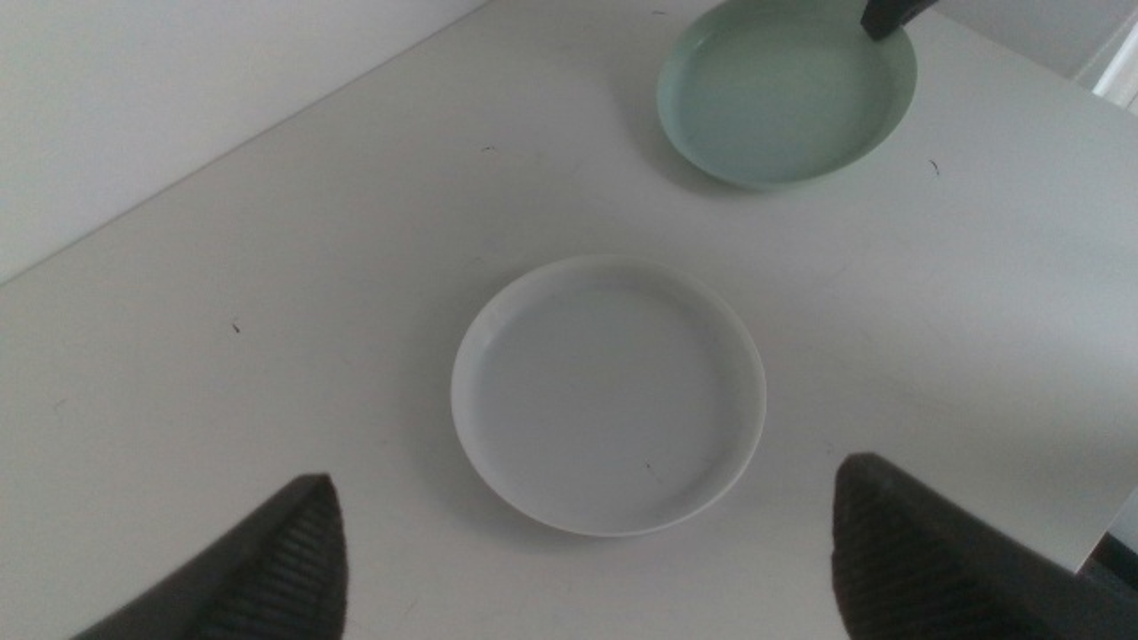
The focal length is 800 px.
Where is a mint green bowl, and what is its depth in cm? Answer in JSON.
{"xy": [785, 95], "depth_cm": 67.0}
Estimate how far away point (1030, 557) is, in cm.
8.7
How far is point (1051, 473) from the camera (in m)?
0.478
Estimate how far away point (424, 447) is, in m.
0.503
